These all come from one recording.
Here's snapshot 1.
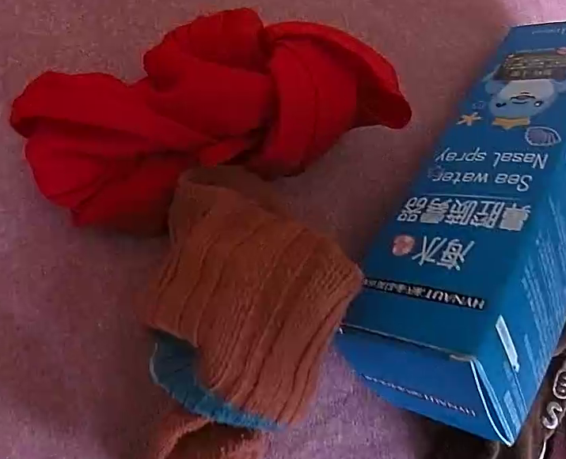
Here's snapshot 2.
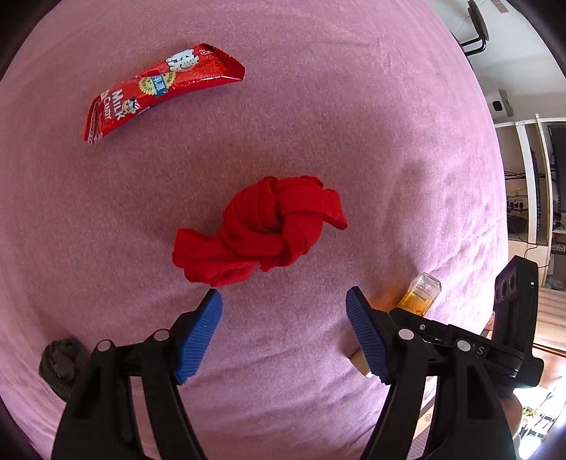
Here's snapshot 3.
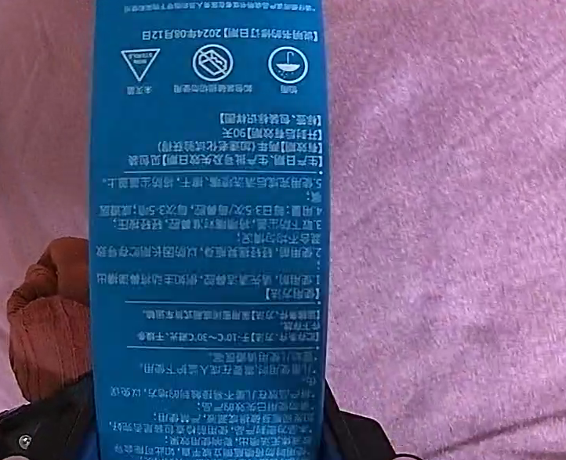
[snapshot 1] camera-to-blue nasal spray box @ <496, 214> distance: 11.5 cm
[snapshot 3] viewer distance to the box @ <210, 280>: 9.3 cm
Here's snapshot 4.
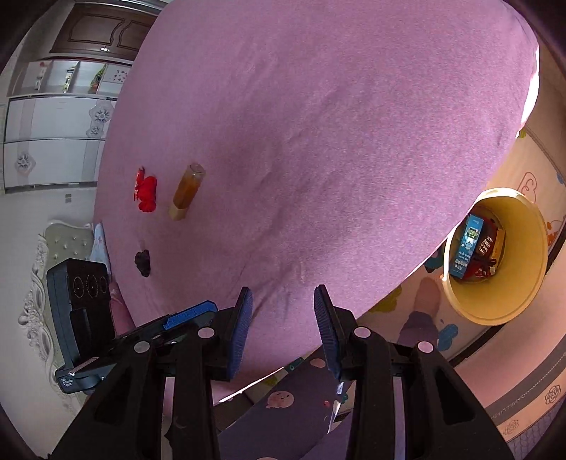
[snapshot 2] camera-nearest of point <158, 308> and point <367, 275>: point <158, 308>
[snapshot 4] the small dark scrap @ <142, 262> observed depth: 53.5 cm
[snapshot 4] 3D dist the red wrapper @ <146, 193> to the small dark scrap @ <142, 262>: 20.7 cm
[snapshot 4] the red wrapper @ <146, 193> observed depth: 46.1 cm
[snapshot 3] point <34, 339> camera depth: 14.5 cm
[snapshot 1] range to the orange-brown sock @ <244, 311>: 9.3 cm
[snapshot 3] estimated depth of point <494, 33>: 16.9 cm
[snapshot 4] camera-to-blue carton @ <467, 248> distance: 44.1 cm
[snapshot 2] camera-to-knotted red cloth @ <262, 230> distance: 11.0 cm
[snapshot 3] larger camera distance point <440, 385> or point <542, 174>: point <440, 385>
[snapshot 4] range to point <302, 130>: 23.1 cm
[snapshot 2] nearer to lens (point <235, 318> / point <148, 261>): point <148, 261>
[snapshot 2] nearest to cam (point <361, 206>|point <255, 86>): point <255, 86>
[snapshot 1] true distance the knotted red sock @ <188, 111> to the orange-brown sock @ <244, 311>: 4.5 cm
